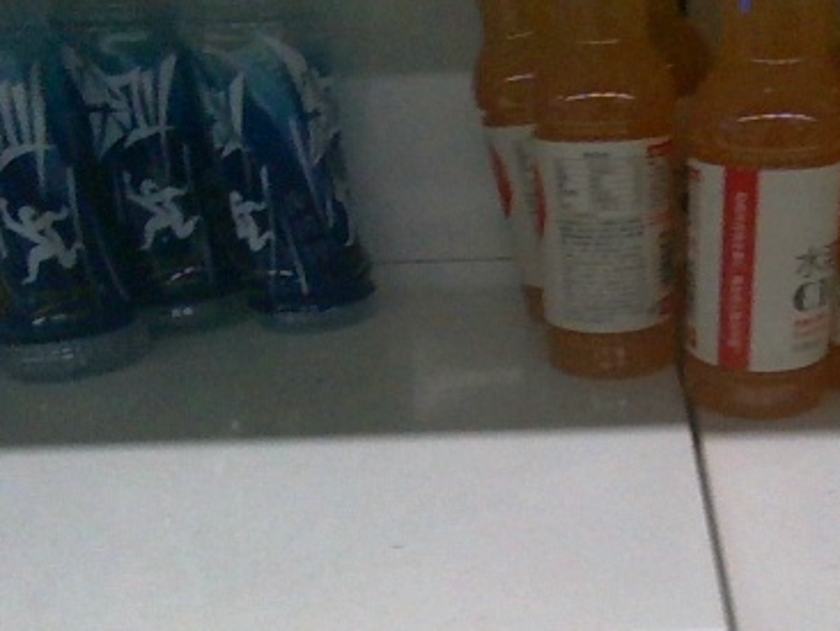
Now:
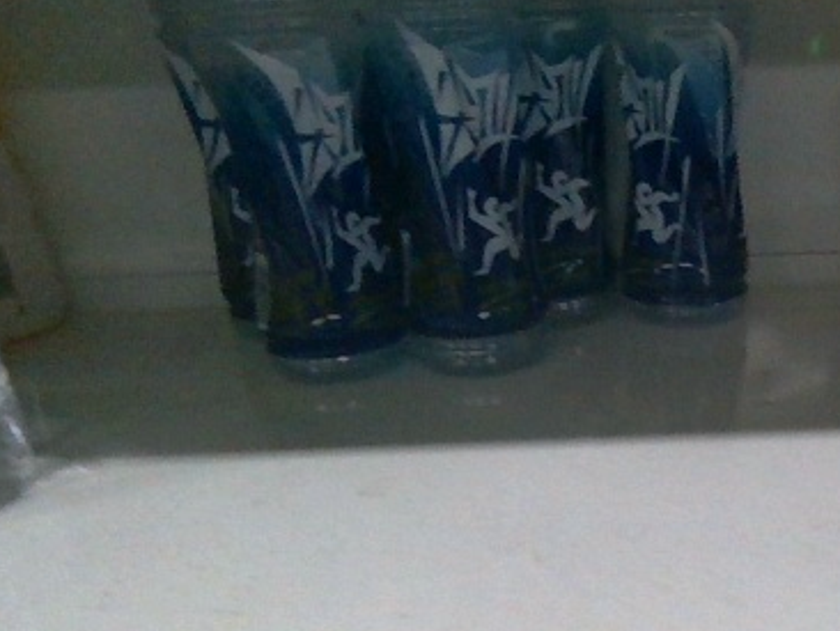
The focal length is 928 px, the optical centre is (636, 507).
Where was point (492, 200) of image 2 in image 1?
[28, 209]
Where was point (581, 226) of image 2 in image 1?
[182, 234]
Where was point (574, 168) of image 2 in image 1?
[163, 178]
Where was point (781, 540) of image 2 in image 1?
[169, 543]
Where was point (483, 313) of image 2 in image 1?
[37, 319]
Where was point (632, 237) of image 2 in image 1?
[236, 245]
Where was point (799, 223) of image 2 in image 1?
[442, 230]
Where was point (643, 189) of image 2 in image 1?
[235, 198]
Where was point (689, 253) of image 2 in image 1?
[284, 261]
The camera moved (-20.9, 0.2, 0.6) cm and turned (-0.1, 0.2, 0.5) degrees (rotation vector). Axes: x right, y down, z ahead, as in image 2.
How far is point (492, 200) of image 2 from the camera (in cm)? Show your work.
Same point in image 1: (28, 209)
Lens distortion: small
Corrected for the turn = (28, 209) rotated by (0.1, -0.2, -0.5) degrees = (20, 212)
Disparity in x = 20 - 492 = -472 px
Pixels from centre = 20 - 636 = -616 px
Depth = (focal length × move right - pixels from centre × move ahead) / disparity = (928 × (-20.9) - (-616) × 0.6) / (-472) = (-19395.2 - (-369.6)) / (-472) = -19025.6 / (-472) = 40.3 cm
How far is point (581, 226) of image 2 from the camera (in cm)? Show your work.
Same point in image 1: (182, 234)
Lens distortion: small
Corrected for the turn = (182, 234) rotated by (0.1, -0.2, -0.5) degrees = (175, 236)
Disparity in x = 175 - 581 = -406 px
Pixels from centre = 175 - 636 = -461 px
Depth = (focal length × move right - pixels from centre × move ahead) / disparity = (928 × (-20.9) - (-461) × 0.6) / (-406) = (-19395.2 - (-276.6)) / (-406) = -19118.6 / (-406) = 47.1 cm
